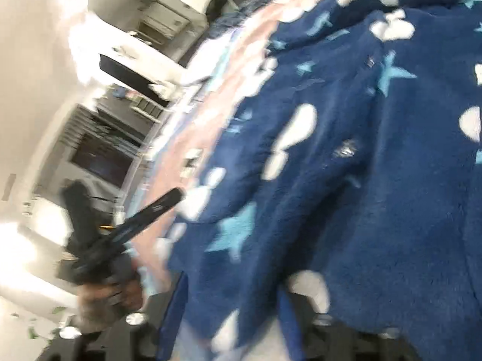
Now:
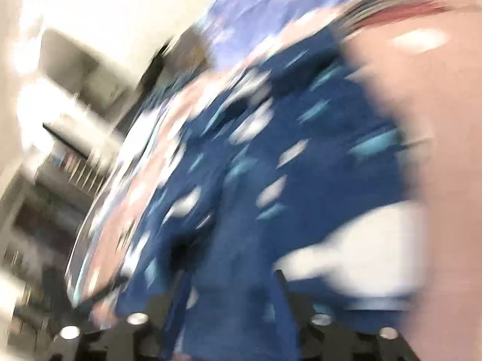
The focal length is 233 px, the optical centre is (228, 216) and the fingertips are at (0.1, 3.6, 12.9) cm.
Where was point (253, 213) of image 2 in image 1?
[443, 155]
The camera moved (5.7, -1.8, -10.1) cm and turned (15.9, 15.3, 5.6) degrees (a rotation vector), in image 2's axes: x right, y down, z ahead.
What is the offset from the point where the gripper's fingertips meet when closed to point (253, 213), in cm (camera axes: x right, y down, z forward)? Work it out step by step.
Match in image 1: (443, 155)
Lens distortion: too large to triangulate
Depth ≈ 20.3 cm
Right of the camera = (x - centre x) · depth / focal length = (253 - 228) · 20.3 / 233 = 2.2 cm
Down from the camera = (y - centre y) · depth / focal length = (213 - 216) · 20.3 / 233 = -0.3 cm
From the fingertips = (right, down, depth) - fingertips = (2.2, -0.3, 20.3) - (0.1, 3.6, 12.9) = (2.1, -3.9, 7.4) cm
Is that point where the fingertips would close? no
